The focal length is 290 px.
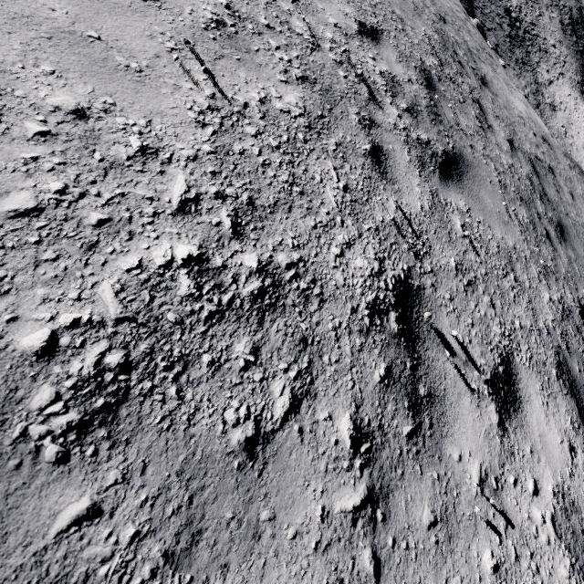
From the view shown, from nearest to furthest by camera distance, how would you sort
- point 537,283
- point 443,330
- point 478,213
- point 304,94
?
point 443,330, point 304,94, point 478,213, point 537,283

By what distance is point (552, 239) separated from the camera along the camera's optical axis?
15.8 ft

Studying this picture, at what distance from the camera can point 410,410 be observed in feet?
5.13

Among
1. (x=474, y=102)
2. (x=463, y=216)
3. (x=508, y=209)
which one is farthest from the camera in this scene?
(x=474, y=102)

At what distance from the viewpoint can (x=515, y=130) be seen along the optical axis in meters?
6.81

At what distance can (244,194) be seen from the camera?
4.90ft

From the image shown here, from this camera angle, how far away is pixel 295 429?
1.19m

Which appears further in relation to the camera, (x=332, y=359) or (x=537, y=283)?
(x=537, y=283)

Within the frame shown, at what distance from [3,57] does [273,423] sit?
1752 mm

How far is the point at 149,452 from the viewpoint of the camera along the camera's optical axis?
2.98ft

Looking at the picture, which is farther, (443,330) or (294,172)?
(443,330)

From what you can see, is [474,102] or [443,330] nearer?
[443,330]

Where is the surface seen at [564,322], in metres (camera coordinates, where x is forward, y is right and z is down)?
(3.39, 3.16, 0.35)

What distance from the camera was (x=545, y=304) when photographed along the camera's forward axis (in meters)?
3.25

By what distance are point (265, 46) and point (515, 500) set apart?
11.2 ft

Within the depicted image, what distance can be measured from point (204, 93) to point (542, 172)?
850 centimetres

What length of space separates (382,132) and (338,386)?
2363mm

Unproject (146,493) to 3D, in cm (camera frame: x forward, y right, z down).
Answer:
(87, -43, 60)

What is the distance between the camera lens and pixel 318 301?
1.50 m

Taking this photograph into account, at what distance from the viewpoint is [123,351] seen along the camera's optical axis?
97 centimetres

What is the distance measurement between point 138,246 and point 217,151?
2.32 feet

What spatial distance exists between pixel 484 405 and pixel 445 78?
525 centimetres

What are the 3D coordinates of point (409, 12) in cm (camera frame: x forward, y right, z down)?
(518, 208, -496)
